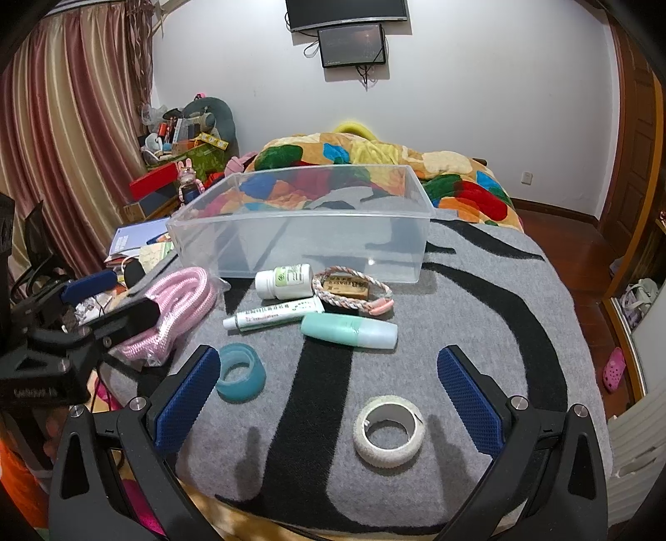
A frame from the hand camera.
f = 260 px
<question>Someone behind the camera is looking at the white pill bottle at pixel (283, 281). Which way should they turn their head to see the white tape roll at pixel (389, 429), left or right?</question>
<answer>Right</answer>
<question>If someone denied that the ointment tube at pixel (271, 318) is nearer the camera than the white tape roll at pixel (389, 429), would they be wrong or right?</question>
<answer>Right</answer>
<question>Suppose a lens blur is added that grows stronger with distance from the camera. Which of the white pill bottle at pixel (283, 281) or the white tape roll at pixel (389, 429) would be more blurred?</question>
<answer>The white pill bottle</answer>
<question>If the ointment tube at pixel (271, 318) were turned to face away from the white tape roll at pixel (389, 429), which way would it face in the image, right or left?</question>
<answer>Left</answer>
